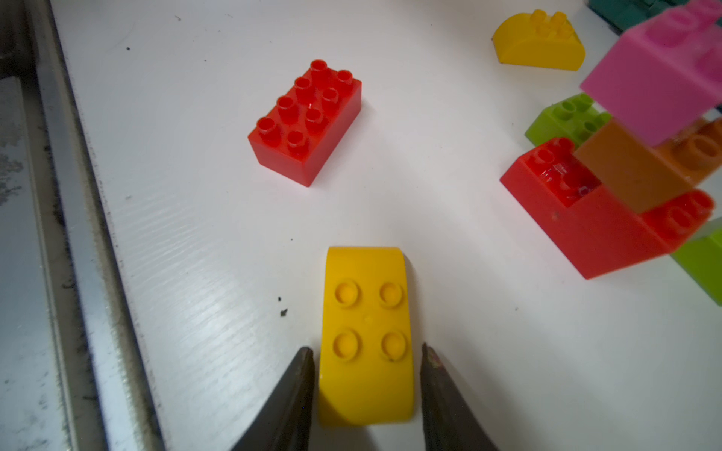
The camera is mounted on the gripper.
**Question:** Teleop here, how wide is the yellow brick so I can set the jaws (mm)? Roughly is fine. Leave out the unit.
**Answer:** 31

